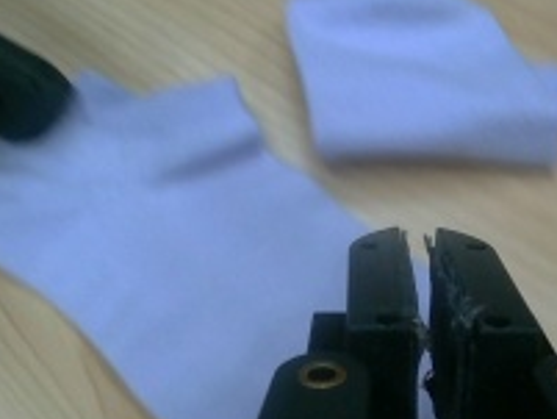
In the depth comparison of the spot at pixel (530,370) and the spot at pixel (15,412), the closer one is the spot at pixel (530,370).
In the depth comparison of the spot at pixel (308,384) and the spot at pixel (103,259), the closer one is the spot at pixel (308,384).
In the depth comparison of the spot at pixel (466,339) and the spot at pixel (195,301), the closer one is the spot at pixel (466,339).
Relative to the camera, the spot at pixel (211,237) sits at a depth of 19 cm.
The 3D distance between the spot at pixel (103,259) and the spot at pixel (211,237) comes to 3 cm.
